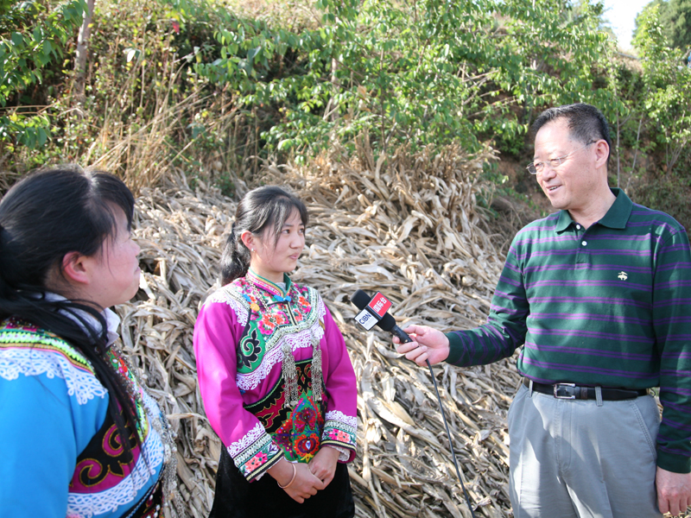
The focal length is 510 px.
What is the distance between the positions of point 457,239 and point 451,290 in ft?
2.65

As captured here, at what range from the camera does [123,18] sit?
6.52m

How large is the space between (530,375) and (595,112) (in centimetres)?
112

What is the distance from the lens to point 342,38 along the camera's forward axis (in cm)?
505

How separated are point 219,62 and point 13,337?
420 centimetres

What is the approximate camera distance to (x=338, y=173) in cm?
592

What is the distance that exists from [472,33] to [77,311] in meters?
5.52

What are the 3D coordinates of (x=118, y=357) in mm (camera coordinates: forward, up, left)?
(1511, -288, 659)

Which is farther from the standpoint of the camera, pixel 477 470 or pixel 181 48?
pixel 181 48

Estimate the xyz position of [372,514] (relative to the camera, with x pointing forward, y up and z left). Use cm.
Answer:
(292, -145, -16)

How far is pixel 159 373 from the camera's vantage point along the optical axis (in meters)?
3.25

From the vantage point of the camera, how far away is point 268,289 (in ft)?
7.63

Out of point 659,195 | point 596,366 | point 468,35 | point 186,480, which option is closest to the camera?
point 596,366

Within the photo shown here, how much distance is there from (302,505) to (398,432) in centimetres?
120

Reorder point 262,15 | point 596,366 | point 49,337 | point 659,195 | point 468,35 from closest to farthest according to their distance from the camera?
point 49,337
point 596,366
point 468,35
point 262,15
point 659,195

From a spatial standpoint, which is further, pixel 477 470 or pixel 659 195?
pixel 659 195

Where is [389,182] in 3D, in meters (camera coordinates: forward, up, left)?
(5.65, 0.84, -0.48)

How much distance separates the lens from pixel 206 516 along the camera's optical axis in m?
2.73

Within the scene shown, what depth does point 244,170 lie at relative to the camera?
6615mm

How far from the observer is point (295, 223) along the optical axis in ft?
7.87

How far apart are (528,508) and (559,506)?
123 millimetres

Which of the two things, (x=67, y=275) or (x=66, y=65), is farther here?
(x=66, y=65)

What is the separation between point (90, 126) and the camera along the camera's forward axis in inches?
223
